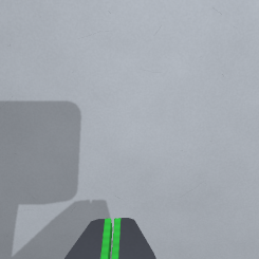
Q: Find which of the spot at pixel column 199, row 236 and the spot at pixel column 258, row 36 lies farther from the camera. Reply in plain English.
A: Of the spot at pixel column 199, row 236 and the spot at pixel column 258, row 36, the more remote from the camera is the spot at pixel column 199, row 236.
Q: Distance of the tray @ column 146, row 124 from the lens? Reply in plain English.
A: In camera coordinates, the tray @ column 146, row 124 has a depth of 12.1 centimetres.
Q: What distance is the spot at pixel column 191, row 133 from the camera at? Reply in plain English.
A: From the lens, the spot at pixel column 191, row 133 is about 12.1 centimetres away.
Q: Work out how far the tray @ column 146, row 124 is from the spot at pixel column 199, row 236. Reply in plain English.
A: distance from the tray @ column 146, row 124 to the spot at pixel column 199, row 236 is roughly 5.5 centimetres
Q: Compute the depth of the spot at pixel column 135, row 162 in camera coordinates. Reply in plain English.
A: Along the camera's viewing axis, the spot at pixel column 135, row 162 is 12.7 centimetres out.
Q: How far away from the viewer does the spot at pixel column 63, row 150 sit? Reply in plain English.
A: Measured from the camera, the spot at pixel column 63, row 150 is 12.7 centimetres away.
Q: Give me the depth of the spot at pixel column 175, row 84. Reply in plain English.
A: Looking through the camera, the spot at pixel column 175, row 84 is about 11.5 centimetres away.
